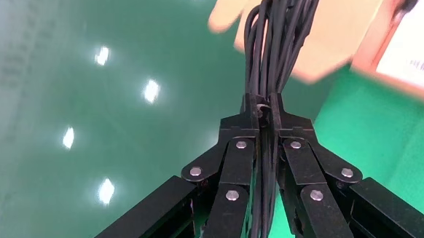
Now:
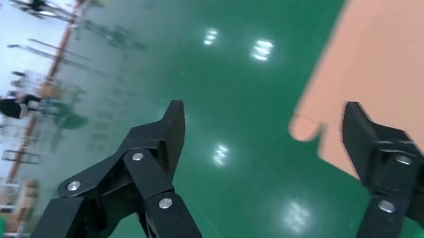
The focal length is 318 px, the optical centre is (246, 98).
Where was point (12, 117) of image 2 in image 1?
out of view
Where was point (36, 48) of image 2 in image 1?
out of view
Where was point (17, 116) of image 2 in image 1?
out of view
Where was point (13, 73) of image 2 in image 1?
out of view
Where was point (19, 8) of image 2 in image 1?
out of view
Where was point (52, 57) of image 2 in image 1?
out of view
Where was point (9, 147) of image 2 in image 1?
out of view
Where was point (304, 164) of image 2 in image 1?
[224, 67]
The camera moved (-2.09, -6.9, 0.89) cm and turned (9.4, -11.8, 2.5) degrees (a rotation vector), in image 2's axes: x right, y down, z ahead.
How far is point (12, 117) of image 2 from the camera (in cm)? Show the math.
In image 1: out of view, so can't triangulate
Depth by eye ≈ 429.9 cm
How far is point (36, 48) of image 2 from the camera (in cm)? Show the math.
In image 1: out of view, so can't triangulate
Depth by eye ≈ 435.3 cm
